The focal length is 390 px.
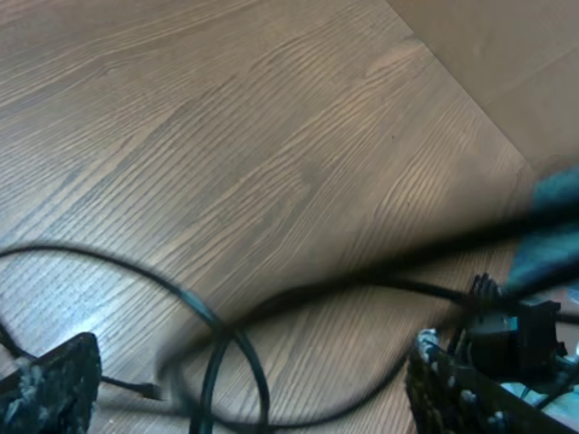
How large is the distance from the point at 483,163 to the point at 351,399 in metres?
0.567

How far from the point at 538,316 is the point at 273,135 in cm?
38.5

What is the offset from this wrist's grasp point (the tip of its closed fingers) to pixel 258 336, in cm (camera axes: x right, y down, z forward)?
(-2.6, 9.7, 33.1)

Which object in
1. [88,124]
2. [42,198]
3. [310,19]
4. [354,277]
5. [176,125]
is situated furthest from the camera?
[310,19]

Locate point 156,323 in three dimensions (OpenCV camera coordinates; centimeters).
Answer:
(-13.1, 10.5, 37.5)

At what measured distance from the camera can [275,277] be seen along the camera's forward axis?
1.523 feet

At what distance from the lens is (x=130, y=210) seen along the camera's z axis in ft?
1.325

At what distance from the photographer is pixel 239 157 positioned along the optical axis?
502 mm

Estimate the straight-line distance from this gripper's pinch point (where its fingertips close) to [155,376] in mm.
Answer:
310

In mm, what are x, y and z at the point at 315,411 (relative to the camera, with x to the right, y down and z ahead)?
(27, 212, 428)

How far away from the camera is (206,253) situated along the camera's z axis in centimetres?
43.0

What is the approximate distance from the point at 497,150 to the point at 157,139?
0.725m

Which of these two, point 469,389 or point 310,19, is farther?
point 310,19

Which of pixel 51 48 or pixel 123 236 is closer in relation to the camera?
pixel 123 236

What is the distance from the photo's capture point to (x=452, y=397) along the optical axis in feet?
0.254

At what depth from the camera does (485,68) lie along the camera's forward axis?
0.851 m

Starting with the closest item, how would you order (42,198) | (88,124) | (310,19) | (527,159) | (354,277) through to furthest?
(42,198), (88,124), (354,277), (310,19), (527,159)

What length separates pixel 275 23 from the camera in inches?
25.34

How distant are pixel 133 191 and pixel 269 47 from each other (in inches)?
13.39

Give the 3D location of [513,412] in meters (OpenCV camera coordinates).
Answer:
(0.035, 0.031, 0.064)

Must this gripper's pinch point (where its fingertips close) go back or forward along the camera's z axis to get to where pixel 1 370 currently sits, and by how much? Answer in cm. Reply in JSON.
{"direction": "forward", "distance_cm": 20.4}

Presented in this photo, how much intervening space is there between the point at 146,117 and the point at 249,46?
0.732 feet

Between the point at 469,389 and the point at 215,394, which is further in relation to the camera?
the point at 215,394

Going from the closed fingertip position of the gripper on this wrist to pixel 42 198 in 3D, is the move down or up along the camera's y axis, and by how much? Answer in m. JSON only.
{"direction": "up", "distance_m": 0.052}

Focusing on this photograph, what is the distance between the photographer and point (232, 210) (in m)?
0.468

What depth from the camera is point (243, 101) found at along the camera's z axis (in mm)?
542

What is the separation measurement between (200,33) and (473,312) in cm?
56.9
